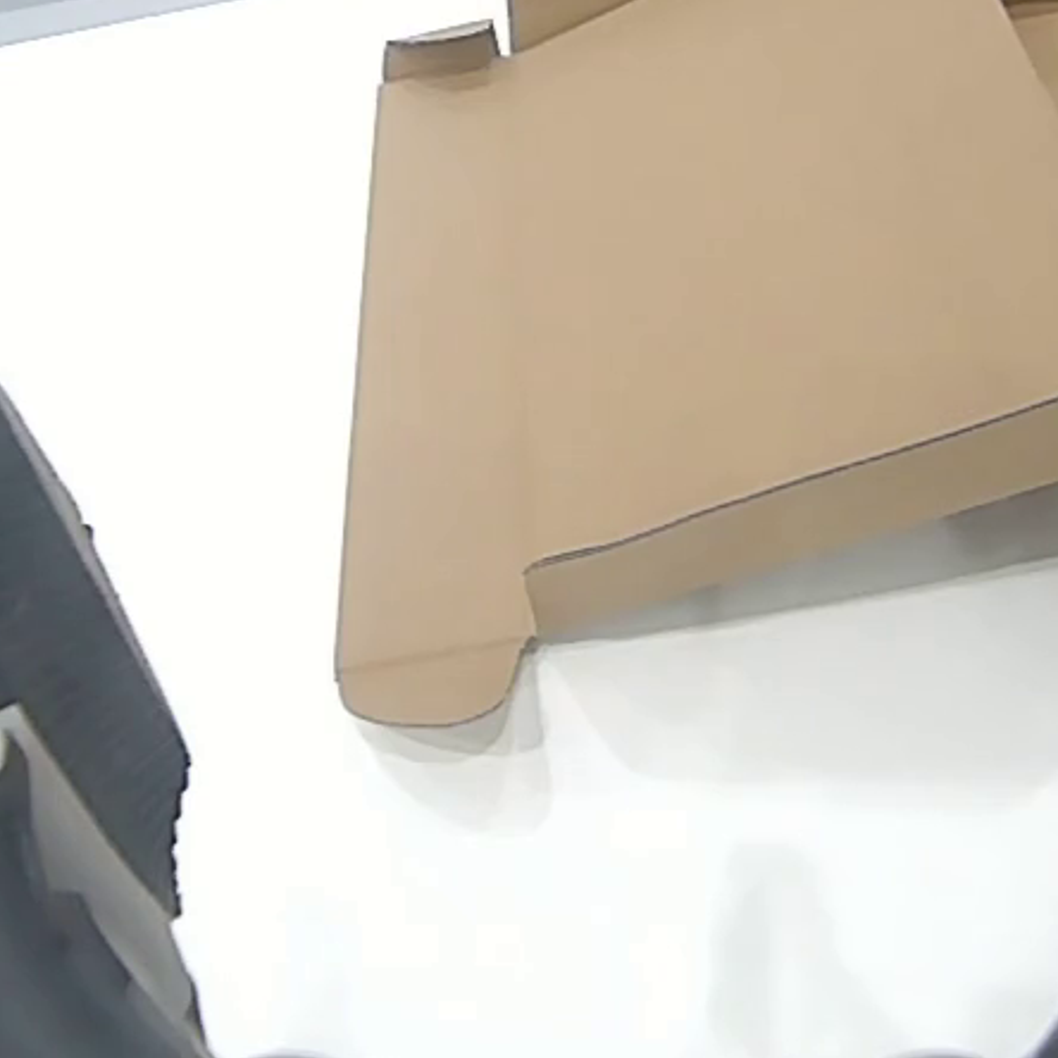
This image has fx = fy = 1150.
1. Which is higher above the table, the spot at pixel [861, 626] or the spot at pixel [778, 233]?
The one that's higher is the spot at pixel [778, 233].
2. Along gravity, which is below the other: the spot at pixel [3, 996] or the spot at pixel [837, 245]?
Of the spot at pixel [3, 996] and the spot at pixel [837, 245], the spot at pixel [837, 245] is lower.
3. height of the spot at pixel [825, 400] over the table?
Relative to the table, the height of the spot at pixel [825, 400] is 0.042 meters.
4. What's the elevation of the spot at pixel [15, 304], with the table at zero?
Measured up from the table, the spot at pixel [15, 304] is at 0.000 meters.
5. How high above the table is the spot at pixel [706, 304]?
Relative to the table, the height of the spot at pixel [706, 304] is 0.032 meters.
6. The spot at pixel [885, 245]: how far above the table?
The spot at pixel [885, 245] is 0.049 meters above the table.
